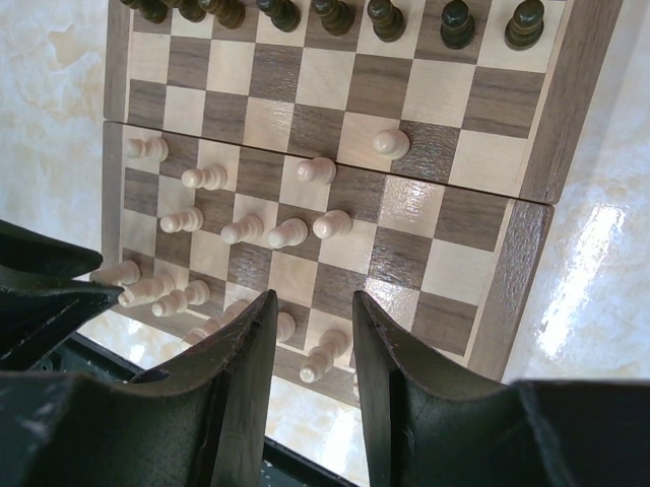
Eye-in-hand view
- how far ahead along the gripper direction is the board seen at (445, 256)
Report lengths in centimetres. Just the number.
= 5.0
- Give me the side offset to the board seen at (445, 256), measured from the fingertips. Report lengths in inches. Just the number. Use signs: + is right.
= +2.6
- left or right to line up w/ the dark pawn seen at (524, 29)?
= right
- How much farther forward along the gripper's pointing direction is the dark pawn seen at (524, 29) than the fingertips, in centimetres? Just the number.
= 9.0
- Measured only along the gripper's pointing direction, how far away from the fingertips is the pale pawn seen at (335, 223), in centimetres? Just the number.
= 6.2
